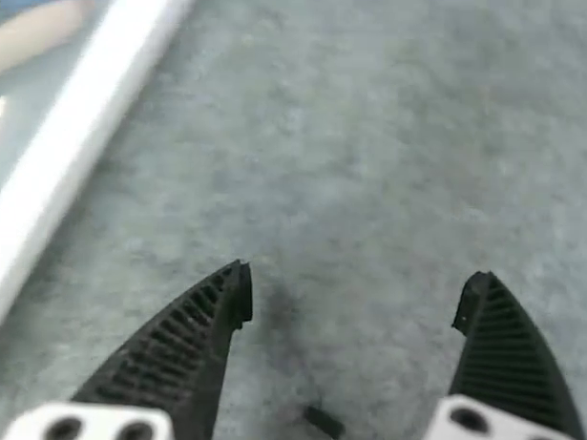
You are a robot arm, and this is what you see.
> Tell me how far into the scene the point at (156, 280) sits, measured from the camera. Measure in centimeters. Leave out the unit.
13.3
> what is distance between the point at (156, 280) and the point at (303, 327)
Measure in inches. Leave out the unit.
1.9
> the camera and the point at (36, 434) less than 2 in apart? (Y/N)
N
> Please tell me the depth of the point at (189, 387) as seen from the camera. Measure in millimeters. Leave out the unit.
83
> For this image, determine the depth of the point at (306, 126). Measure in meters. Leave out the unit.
0.142
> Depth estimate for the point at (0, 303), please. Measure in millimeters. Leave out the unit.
126
